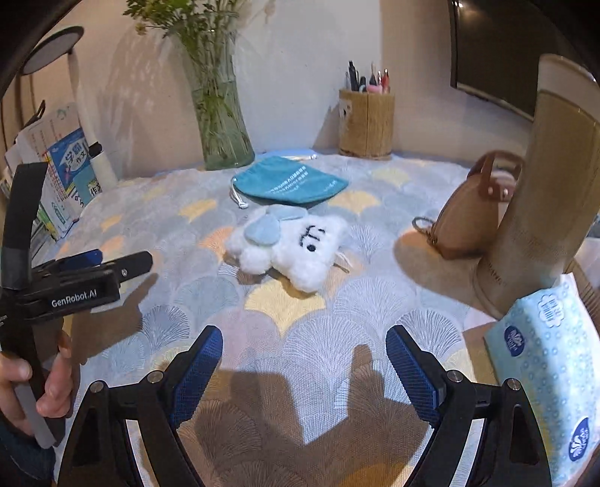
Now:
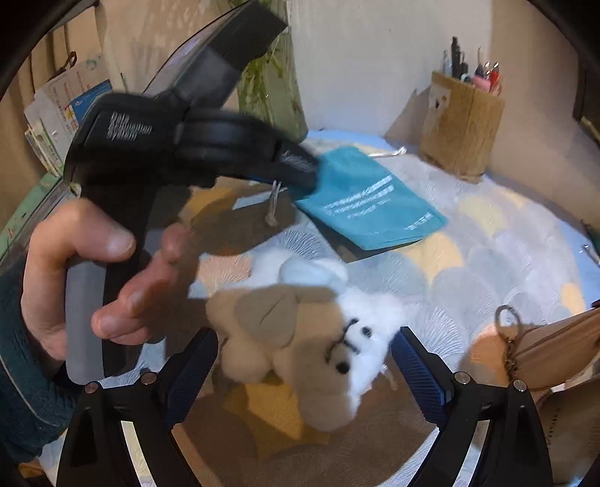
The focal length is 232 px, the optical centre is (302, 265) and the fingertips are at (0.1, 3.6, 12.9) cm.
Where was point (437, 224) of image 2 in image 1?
[342, 185]
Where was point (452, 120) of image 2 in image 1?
[356, 121]
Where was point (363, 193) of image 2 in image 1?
[288, 180]
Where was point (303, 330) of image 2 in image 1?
[285, 232]
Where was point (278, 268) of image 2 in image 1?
[261, 209]
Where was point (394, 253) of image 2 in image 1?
[330, 205]
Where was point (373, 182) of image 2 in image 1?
[293, 172]
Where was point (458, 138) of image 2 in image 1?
[363, 132]
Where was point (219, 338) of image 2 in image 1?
[236, 255]
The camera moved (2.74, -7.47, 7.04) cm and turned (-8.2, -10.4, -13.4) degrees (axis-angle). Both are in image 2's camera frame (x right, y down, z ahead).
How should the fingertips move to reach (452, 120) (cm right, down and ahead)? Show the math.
Same point in image 1: (356, 121)
Lens distortion: too large to triangulate
Estimated depth ≈ 16.7 cm
Right of the camera ≈ 15.5 cm
Down from the camera ≈ -15.1 cm
From the fingertips = (right, down, depth) - fingertips = (15.5, -15.1, 16.7) - (0.1, 3.6, 12.9) = (15.4, -18.7, 3.8) cm
Would the fingertips close on that exact spot? no
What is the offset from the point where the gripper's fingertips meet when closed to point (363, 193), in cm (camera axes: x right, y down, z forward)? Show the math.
Same point in image 1: (288, 180)
Lens distortion: small
Without the rotation = (288, 180) rotated by (8.2, 10.4, 13.4) degrees = (356, 143)
Parallax in y = 143 - 193 = -50 px
Pixels from centre = 143 - 265 = -122 px
Depth = (focal length × move down - pixels from centre × move ahead) / parallax = (232 × (-7.47) - (-122) × 7.04) / (-50) = (-1733.04 - (-858.88)) / (-50) = -874.16 / (-50) = 17.5 cm
Right of the camera ≈ 4.8 cm
Down from the camera ≈ -5.8 cm
From the fingertips = (right, down, depth) - fingertips = (4.8, -5.8, 17.5) - (0.1, 3.6, 12.9) = (4.7, -9.4, 4.6) cm
Would the fingertips close on that exact spot? no
